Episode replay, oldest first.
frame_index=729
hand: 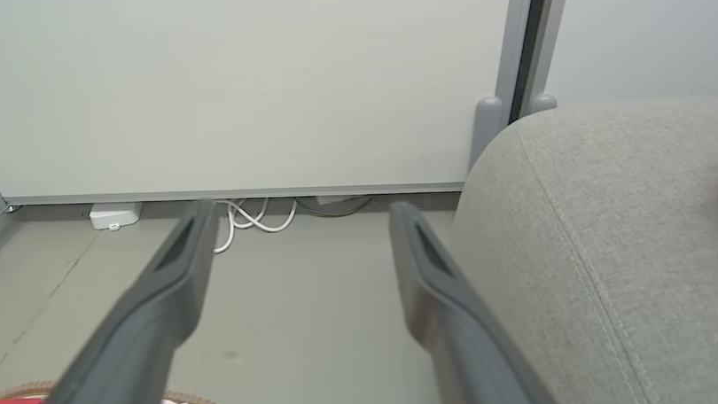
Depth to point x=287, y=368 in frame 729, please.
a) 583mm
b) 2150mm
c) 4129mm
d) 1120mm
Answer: a)
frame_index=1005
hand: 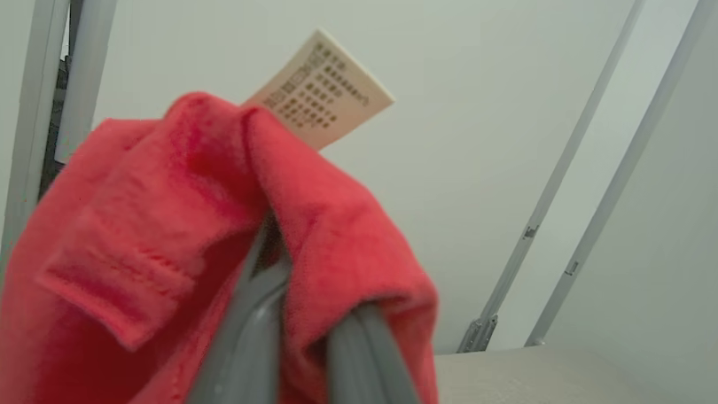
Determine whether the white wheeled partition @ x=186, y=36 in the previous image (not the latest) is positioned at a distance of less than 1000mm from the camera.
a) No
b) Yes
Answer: b)
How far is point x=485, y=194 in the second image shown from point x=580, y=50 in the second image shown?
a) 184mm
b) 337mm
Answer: b)
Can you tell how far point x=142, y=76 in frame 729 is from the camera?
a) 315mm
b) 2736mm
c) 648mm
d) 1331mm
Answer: c)
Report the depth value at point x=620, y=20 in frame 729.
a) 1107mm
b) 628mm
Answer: b)
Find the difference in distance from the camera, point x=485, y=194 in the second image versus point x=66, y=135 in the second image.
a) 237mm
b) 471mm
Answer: b)
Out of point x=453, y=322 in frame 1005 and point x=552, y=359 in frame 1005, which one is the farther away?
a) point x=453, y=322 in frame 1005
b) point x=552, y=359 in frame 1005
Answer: a)
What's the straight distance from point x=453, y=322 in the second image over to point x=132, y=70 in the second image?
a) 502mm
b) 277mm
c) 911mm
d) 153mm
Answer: c)
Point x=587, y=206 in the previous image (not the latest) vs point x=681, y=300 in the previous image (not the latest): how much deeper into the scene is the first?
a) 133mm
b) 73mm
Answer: b)
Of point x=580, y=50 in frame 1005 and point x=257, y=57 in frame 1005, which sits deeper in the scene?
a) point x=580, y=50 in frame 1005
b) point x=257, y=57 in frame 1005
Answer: a)
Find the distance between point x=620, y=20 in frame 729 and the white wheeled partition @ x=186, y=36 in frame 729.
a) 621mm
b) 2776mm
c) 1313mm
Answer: a)
